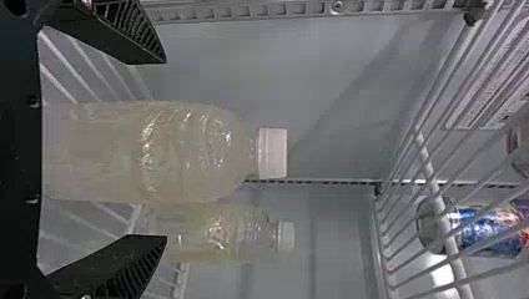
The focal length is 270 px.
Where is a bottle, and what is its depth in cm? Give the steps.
Position in the image: (140, 152)
Edge pixels: (165, 102), (165, 202)
Apparent span = 202 - 102 = 100 px
Real span ~ 5.7 cm
Depth = focal length * real span / apparent span = 270 * 5.7 / 100 = 15.4 cm
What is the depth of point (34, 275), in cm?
8.1
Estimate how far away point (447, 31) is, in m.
0.212
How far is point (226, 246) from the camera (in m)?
0.249
